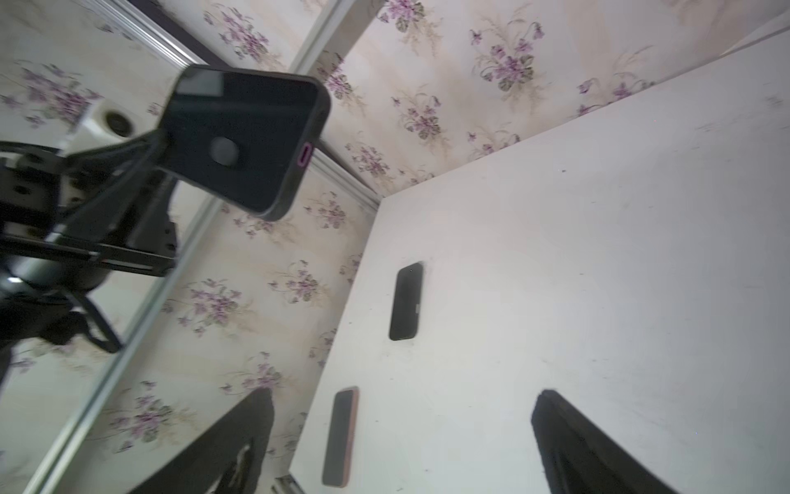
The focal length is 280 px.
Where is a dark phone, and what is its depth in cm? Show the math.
Pixel: (242, 120)
Edges: (213, 193), (263, 72)
Size in pixels = sqrt((263 - 213)^2 + (193 - 72)^2) = 131 px
True size: about 7.2 cm
Distance from the camera = focal length * true size / size in pixels = 280 * 7.2 / 131 = 15.4 cm
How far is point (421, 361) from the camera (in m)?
0.49
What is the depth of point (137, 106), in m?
0.58
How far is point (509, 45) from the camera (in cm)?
46.5
